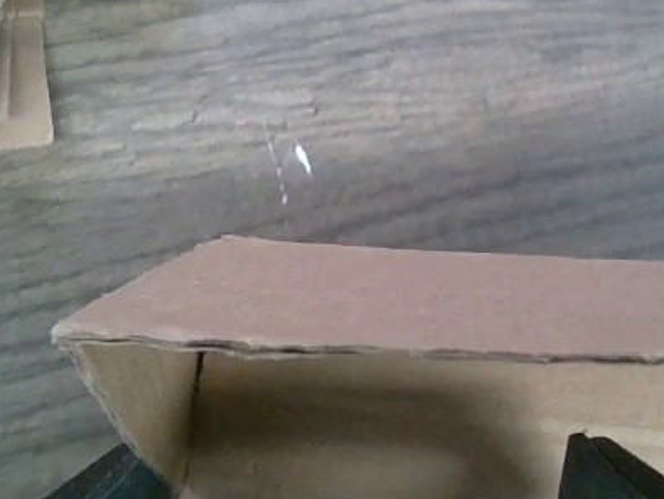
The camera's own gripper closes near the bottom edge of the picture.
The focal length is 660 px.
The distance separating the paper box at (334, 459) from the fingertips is 0.02m.
